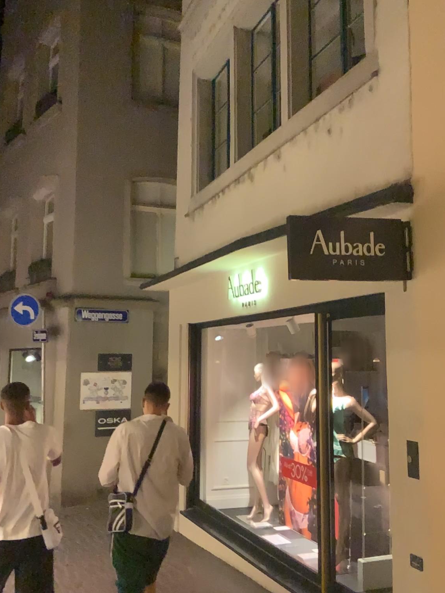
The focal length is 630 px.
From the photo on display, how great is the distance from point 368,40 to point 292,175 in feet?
3.71

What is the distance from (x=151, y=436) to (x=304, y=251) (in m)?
1.48

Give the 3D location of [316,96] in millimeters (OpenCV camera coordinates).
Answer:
(713, -1527, 4731)

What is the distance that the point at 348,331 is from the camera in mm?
4959

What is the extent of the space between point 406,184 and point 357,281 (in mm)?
669

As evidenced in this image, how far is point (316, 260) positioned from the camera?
3625 millimetres

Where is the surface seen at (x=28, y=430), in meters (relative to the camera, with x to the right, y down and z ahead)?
(-1.16, 0.80, 3.77)

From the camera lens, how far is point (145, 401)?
4042 mm

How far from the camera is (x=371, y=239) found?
143 inches

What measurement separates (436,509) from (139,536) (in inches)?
69.2

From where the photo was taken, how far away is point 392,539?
12.0 feet

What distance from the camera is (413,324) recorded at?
3634 mm

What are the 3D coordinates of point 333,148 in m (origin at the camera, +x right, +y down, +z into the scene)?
(0.81, -1.07, 4.52)

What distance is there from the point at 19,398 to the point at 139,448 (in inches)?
31.1

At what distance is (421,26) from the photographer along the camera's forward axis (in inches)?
139

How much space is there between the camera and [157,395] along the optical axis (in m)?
4.04

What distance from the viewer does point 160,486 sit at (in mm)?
3859
